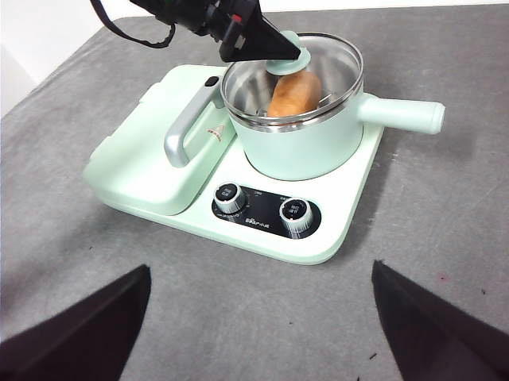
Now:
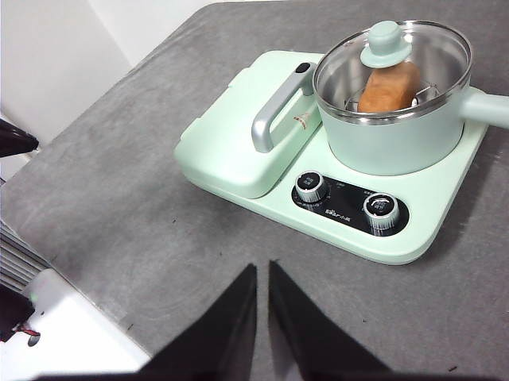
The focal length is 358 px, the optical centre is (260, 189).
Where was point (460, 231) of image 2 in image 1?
[369, 226]
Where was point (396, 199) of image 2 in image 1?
[308, 202]
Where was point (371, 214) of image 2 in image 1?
[288, 219]
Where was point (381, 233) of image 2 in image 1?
[298, 236]
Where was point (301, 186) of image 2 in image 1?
[220, 198]
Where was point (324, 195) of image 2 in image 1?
[244, 205]
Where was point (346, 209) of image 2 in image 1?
[264, 216]
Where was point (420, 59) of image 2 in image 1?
[318, 68]
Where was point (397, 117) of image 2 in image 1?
[302, 122]
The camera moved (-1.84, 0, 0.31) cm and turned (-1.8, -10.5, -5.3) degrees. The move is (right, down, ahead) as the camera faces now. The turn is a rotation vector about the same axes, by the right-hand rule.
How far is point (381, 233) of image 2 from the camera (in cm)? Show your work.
Match in image 1: (298, 236)
Lens distortion: small
With the camera's turn undone = (298, 236) rotated by (1.8, 10.5, 5.3) degrees = (362, 233)
Disparity in x = 362 - 381 = -19 px
Pixels from centre = 362 - 260 = 102 px
Depth = (focal length * move right - pixels from centre * move ahead) / disparity = (358 * (-1.84) - 102 * 0.31) / (-19) = (-658.72 - 31.62) / (-19) = -690.34 / (-19) = 36.3 cm
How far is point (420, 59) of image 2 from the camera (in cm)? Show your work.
Match in image 1: (318, 68)
Lens distortion: small
With the camera's turn undone = (318, 68) rotated by (1.8, 10.5, 5.3) degrees = (402, 58)
Disparity in x = 402 - 420 = -18 px
Pixels from centre = 402 - 260 = 142 px
Depth = (focal length * move right - pixels from centre * move ahead) / disparity = (358 * (-1.84) - 142 * 0.31) / (-18) = (-658.72 - 44.02) / (-18) = -702.74 / (-18) = 39.0 cm
